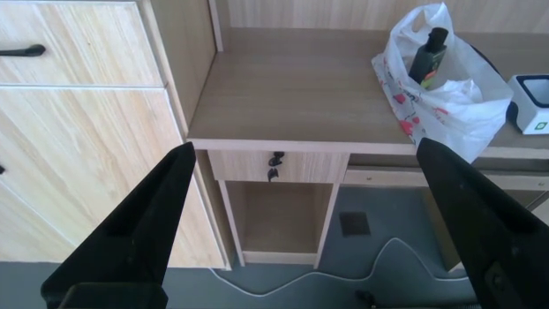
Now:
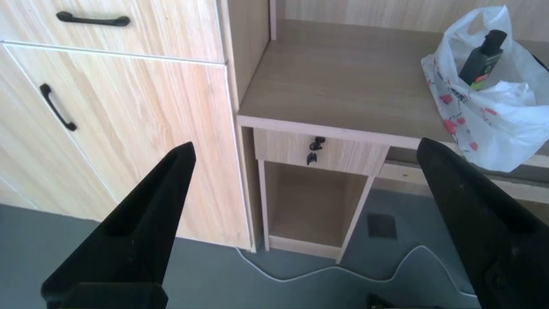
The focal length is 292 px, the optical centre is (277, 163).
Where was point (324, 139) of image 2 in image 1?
[283, 154]
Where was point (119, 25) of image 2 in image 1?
[33, 54]
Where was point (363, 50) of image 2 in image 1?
[313, 54]
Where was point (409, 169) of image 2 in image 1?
[373, 173]
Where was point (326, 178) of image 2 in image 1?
[294, 184]
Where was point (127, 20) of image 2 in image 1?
[42, 49]
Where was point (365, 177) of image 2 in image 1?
[331, 185]
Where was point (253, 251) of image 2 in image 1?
[228, 269]
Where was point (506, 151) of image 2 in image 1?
[460, 148]
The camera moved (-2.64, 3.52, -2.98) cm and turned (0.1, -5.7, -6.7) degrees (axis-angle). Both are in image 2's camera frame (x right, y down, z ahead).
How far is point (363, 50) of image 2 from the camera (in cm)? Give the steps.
Same point in image 1: (313, 54)
Lens distortion: small
Corrected for the turn = (313, 54) rotated by (-0.1, 5.7, 6.7) degrees = (356, 59)
Disparity in y = 59 - 50 = 9 px, too small to triangulate
Depth ~ 73.7 cm
